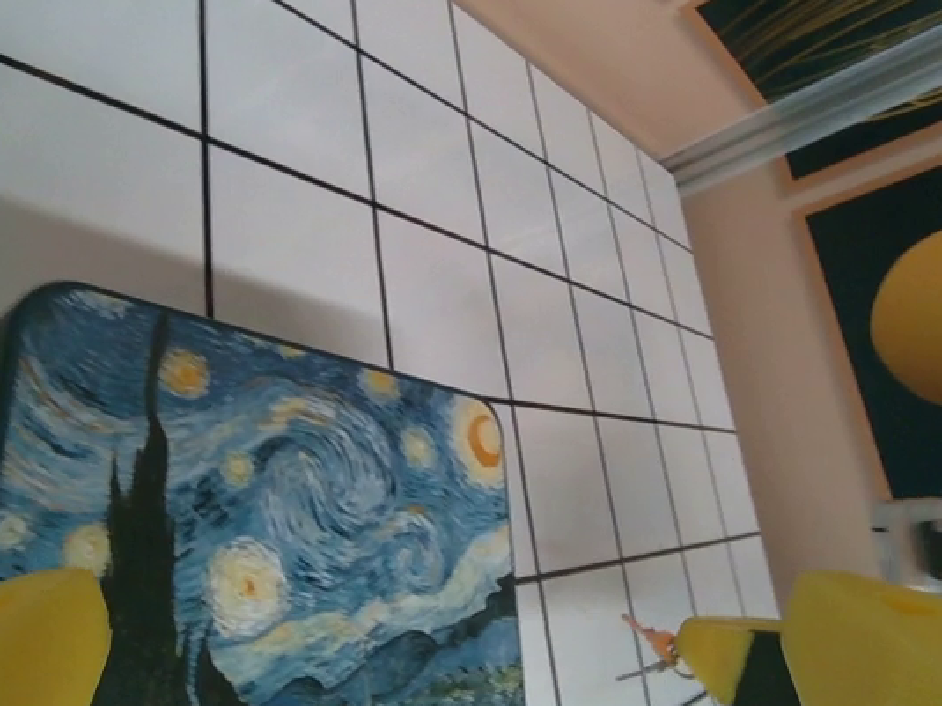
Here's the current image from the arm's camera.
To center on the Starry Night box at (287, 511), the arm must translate left.
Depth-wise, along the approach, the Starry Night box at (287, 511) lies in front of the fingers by eight centimetres.
